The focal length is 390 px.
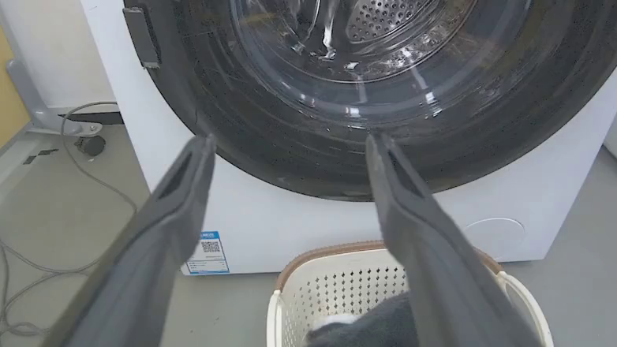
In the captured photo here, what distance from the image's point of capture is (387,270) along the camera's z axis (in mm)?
577

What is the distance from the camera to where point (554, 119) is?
416mm

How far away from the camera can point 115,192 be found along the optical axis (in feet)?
2.905

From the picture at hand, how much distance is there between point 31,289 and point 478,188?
788mm

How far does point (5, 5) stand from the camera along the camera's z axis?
84.9 centimetres

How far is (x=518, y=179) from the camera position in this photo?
531 mm

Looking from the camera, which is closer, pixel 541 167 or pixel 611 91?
pixel 611 91

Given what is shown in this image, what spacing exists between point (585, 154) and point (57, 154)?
1165mm

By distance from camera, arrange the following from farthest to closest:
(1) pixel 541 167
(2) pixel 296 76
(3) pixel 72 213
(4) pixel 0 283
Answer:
1. (3) pixel 72 213
2. (4) pixel 0 283
3. (1) pixel 541 167
4. (2) pixel 296 76

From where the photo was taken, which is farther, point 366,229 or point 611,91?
point 366,229

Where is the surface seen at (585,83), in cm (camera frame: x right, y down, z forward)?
(28.5, -9.2, 38.5)

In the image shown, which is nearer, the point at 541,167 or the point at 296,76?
the point at 296,76

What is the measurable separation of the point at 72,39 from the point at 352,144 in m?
0.854

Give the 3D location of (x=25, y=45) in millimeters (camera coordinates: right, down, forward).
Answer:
(-730, -326, 917)

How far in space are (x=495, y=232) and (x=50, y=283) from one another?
782mm

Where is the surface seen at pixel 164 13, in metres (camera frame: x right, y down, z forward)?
(-0.137, -0.150, 0.343)

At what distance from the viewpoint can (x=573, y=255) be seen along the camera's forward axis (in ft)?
2.293

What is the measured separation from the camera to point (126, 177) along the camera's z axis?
36.17 inches

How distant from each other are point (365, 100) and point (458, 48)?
12.5 cm

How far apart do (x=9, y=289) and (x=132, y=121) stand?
0.509 metres

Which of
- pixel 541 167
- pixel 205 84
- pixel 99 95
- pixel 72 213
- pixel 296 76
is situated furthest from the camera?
pixel 99 95

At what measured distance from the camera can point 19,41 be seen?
0.911 metres

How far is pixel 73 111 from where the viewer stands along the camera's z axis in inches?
40.74
